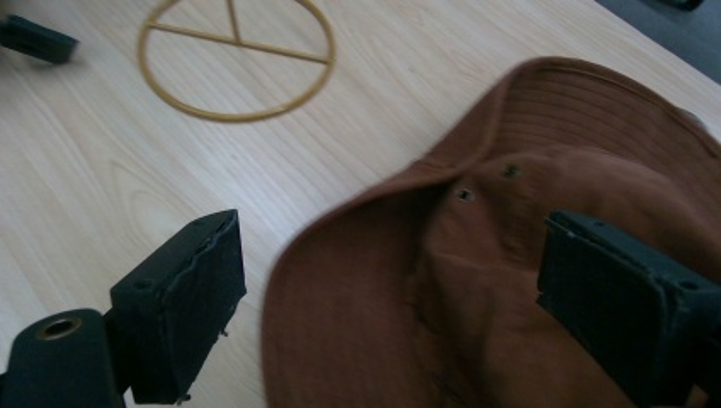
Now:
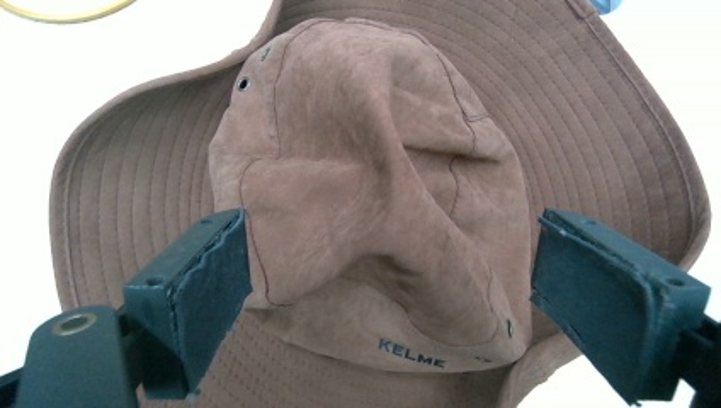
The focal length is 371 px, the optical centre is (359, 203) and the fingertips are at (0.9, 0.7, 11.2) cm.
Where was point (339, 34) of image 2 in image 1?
[609, 162]
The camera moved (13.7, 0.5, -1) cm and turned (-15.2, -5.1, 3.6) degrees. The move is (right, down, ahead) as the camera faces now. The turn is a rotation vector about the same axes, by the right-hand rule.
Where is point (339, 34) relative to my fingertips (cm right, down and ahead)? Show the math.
In image 1: (609, 162)
Lens distortion: small
Without the rotation = (609, 162) rotated by (15.2, 5.1, -3.6) degrees = (676, 30)
Parallax in x = 676 - 339 = 337 px
Pixels from centre = 676 - 359 = 317 px
Depth = (focal length × move right - pixels from centre × move ahead) / parallax = (371 × 13.7 - 317 × (-1)) / 337 = (5082.7 - (-317)) / 337 = 5399.7 / 337 = 16.0 cm
Right of the camera = (x - centre x) × depth / focal length = (339 - 359) × 16.0 / 371 = -0.9 cm
Down from the camera = (y - centre y) × depth / focal length = (34 - 203) × 16.0 / 371 = -7.3 cm
Offset = (right, down, depth) - fingertips = (-0.9, -7.3, 16.0) - (0.9, 0.7, 11.2) = (-1.8, -8.0, 4.8) cm
Would closing now pinch that exact spot? no
